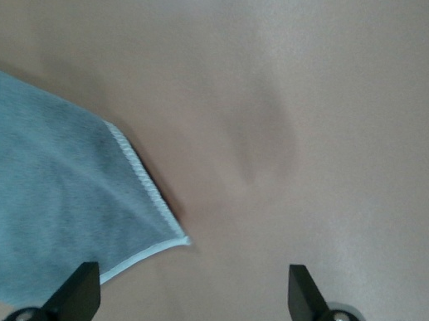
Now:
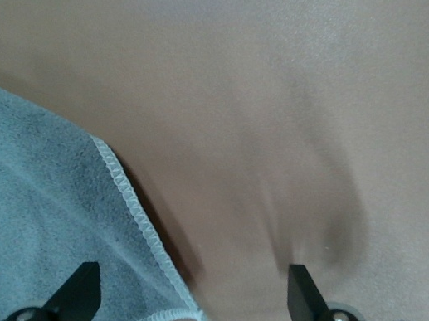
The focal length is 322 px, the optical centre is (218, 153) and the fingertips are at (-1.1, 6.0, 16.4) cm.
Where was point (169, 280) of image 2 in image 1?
[164, 218]
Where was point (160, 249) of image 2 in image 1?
[158, 197]
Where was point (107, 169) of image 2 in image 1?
[118, 144]
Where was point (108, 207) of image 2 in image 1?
[119, 170]
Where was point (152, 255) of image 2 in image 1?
[151, 202]
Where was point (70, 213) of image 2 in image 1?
[89, 176]
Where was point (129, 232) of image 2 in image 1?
[135, 187]
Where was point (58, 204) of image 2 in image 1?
[78, 171]
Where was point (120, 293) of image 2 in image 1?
[125, 234]
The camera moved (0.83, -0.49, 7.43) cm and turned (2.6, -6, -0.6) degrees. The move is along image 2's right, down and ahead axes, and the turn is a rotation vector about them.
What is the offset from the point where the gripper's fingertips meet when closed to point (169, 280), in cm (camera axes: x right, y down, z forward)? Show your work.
Match in image 1: (164, 218)
Lens distortion: small
Without the rotation = (164, 218) rotated by (-2.6, 6, 0.6) degrees = (197, 232)
Disparity in y = 232 − 280 = -48 px
Pixels from centre = 232 − 153 = 79 px
Depth = (focal length × move down − pixels from centre × move ahead) ÷ disparity = (322 × (-0.49) − 79 × 7.43) ÷ (-48) = (-157.78 − 586.97) ÷ (-48) = -744.75 ÷ (-48) = 15.5 cm
Right of the camera = (x − centre x) × depth ÷ focal length = (169 − 218) × 15.5 ÷ 322 = -2.4 cm
Down from the camera = (y − centre y) × depth ÷ focal length = (280 − 153) × 15.5 ÷ 322 = 6.1 cm
Offset = (right, down, depth) − fingertips = (-2.4, 6.1, 15.5) − (-1.1, 6.0, 16.4) = (-1.3, 0.1, -0.9) cm
Between the fingers? yes
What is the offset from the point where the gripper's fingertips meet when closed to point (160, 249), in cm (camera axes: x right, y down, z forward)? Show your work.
Match in image 1: (158, 197)
Lens distortion: small
Without the rotation = (158, 197) rotated by (-2.6, 6, 0.6) degrees = (192, 211)
Disparity in y = 211 − 249 = -38 px
Pixels from centre = 211 − 153 = 58 px
Depth = (focal length × move down − pixels from centre × move ahead) ÷ disparity = (322 × (-0.49) − 58 × 7.43) ÷ (-38) = (-157.78 − 430.94) ÷ (-38) = -588.72 ÷ (-38) = 15.5 cm
Right of the camera = (x − centre x) × depth ÷ focal length = (160 − 218) × 15.5 ÷ 322 = -2.8 cm
Down from the camera = (y − centre y) × depth ÷ focal length = (249 − 153) × 15.5 ÷ 322 = 4.6 cm
Offset = (right, down, depth) − fingertips = (-2.8, 4.6, 15.5) − (-1.1, 6.0, 16.4) = (-1.7, -1.4, -0.9) cm
Between the fingers? maybe
